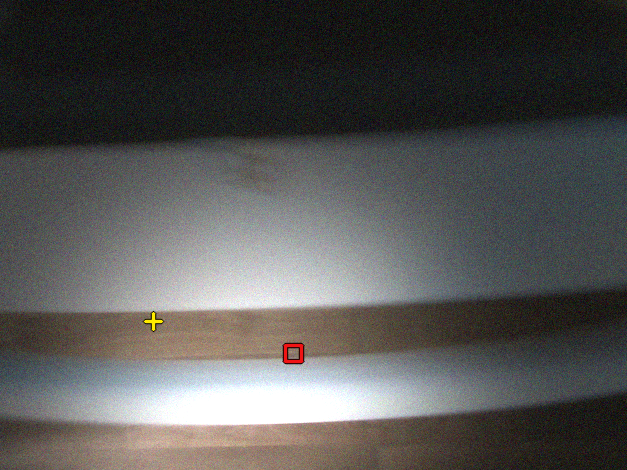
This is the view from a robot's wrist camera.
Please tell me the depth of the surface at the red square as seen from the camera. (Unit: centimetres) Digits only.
96.2

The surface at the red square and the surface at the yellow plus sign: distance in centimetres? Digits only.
23.1

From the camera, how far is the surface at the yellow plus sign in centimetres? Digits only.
95.9

